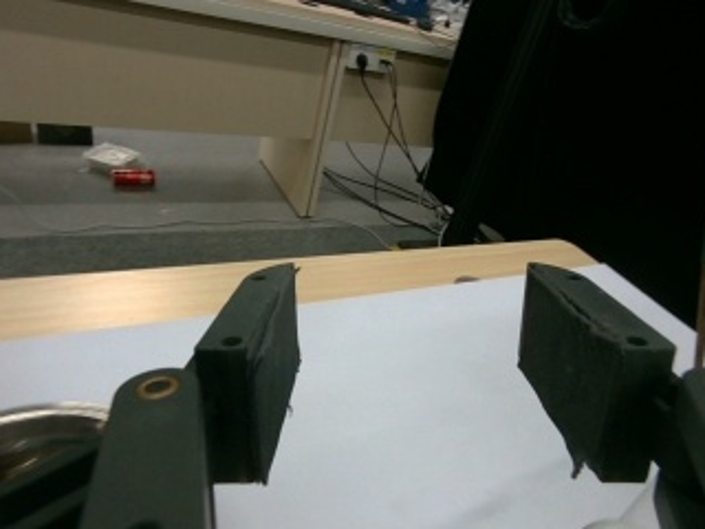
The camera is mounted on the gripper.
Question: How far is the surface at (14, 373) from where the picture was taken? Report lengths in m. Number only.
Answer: 0.298

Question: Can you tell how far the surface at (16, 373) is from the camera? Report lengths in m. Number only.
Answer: 0.298

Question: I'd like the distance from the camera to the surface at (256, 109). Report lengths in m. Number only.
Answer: 1.594

